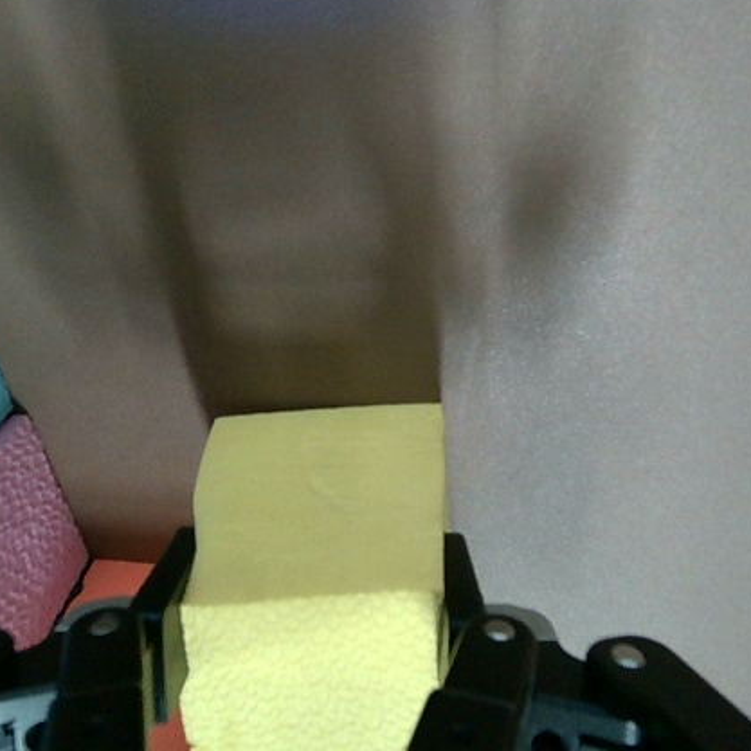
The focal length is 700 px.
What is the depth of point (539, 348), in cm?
16.8
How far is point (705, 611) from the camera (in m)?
0.207
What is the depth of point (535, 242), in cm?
15.4
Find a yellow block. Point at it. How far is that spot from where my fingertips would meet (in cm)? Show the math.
Where the fingertips would meet: at (320, 590), depth ≈ 16.4 cm
Yellow block: at (312, 607), depth ≈ 12.6 cm
Ahead = object depth - fingertip depth = 12.6 - 16.4 = -3.8 cm
Right of the fingertips ≈ 0.1 cm
Down from the fingertips ≈ -1.1 cm
Distance = √(ahead² + right² + down²) = √((-3.8)² + 0.1² + (-1.1)²) = 4.0 cm
